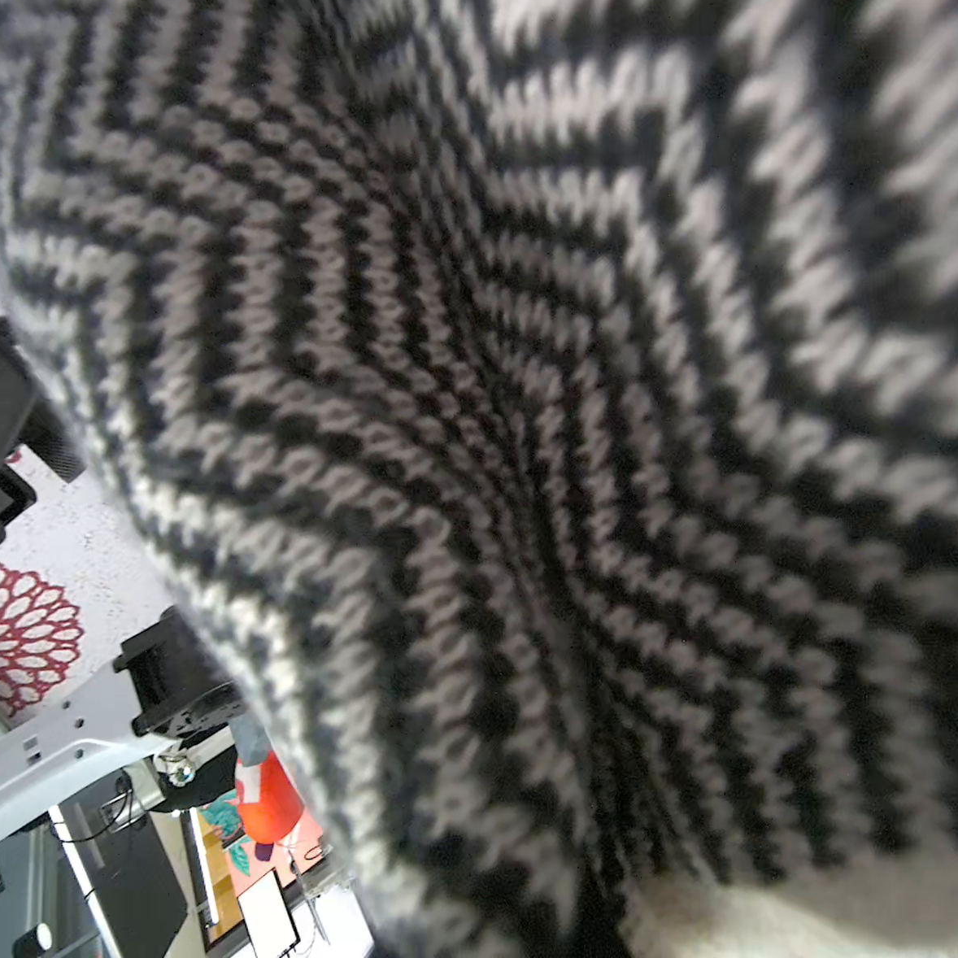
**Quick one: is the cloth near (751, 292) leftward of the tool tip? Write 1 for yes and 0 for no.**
0

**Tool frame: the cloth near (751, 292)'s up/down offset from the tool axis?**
Around 8 cm up, I think.

